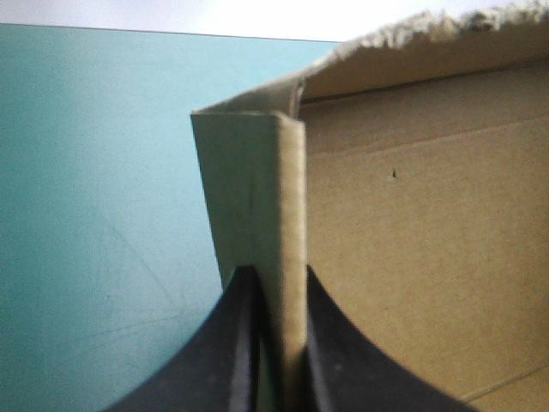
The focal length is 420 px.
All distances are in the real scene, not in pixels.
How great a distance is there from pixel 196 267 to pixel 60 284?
0.330ft

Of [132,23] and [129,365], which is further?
[132,23]

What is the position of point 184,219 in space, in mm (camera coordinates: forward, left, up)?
(377, 77, -31)

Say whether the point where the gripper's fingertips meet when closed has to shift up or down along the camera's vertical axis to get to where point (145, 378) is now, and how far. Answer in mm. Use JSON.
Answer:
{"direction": "down", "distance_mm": 103}

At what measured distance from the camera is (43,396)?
10.91 inches

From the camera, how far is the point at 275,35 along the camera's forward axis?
1.878 feet

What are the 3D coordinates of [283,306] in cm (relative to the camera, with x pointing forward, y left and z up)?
(9.1, -0.3, -2.6)

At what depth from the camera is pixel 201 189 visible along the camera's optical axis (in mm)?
399

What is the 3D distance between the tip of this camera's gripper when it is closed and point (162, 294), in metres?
0.237

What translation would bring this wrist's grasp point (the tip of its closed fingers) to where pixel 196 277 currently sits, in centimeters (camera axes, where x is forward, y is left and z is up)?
(22.9, 6.3, -4.5)

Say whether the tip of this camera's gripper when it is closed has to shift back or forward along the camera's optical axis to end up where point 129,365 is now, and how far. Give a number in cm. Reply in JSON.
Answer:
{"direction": "forward", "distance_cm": 18.0}

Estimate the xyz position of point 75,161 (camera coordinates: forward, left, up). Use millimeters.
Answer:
(383, 176, 21)

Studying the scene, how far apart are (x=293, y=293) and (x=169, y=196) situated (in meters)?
0.313

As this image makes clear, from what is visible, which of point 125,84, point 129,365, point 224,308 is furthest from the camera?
point 125,84

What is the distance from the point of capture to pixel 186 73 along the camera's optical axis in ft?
1.599

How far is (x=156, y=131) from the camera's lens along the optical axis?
427 millimetres

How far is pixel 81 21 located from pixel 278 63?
235 millimetres

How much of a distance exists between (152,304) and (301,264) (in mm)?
268

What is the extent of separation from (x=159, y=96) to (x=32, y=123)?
12.3 centimetres

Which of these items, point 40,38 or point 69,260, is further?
point 40,38

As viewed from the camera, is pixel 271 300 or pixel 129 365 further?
pixel 129 365

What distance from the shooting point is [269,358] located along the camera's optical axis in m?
0.098

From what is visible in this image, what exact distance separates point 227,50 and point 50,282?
340 mm

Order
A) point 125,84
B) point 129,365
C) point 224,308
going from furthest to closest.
1. point 125,84
2. point 129,365
3. point 224,308

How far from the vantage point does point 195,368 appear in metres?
0.071

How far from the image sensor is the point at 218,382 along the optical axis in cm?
6.6

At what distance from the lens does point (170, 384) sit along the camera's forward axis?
66 mm
